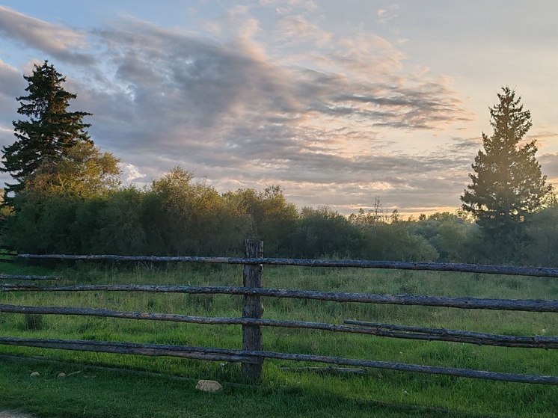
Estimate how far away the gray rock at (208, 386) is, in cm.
551.2
